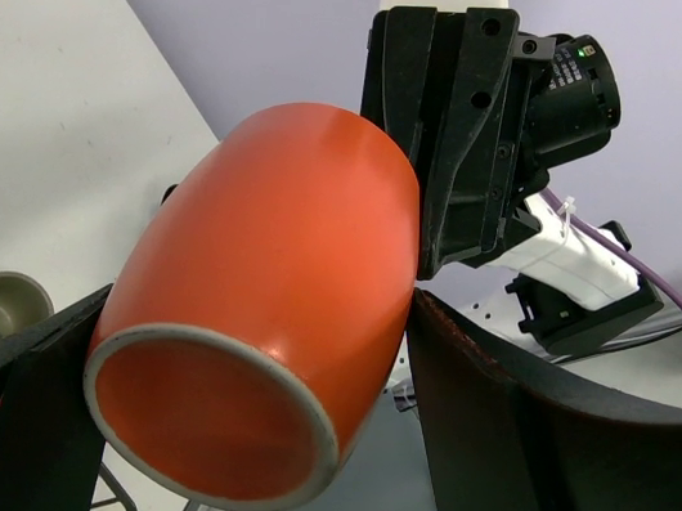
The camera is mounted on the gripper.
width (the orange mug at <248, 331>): 6.5 centimeters
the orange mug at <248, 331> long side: 11.6 centimeters
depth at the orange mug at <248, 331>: 9.4 centimeters
